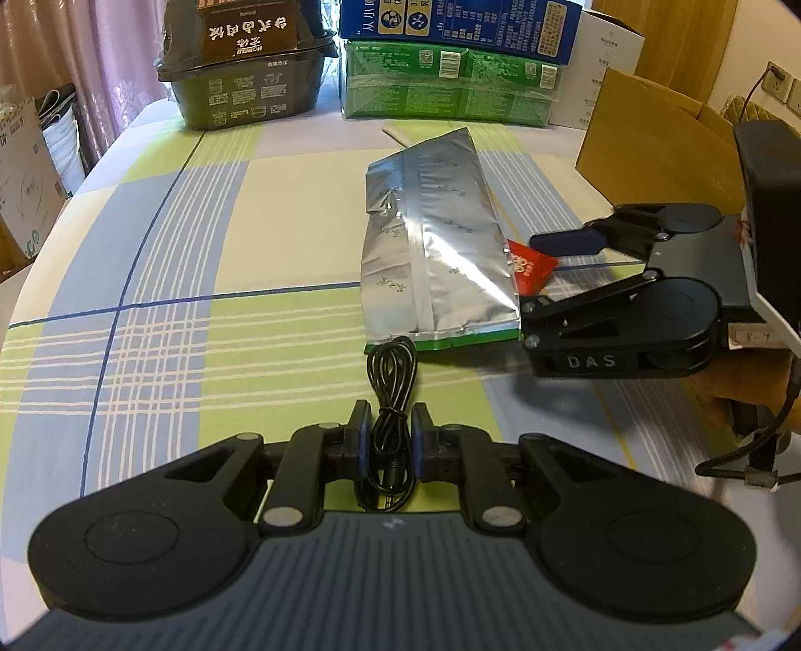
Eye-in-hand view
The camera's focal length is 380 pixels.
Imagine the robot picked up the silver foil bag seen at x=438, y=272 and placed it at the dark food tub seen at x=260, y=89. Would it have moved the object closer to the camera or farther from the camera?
farther
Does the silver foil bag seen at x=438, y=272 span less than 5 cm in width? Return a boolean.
false
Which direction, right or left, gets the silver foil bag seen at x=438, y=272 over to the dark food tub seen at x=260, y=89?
left
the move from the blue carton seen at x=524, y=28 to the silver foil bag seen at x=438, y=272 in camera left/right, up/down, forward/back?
left by 13 cm, then down by 31 cm, then back by 12 cm
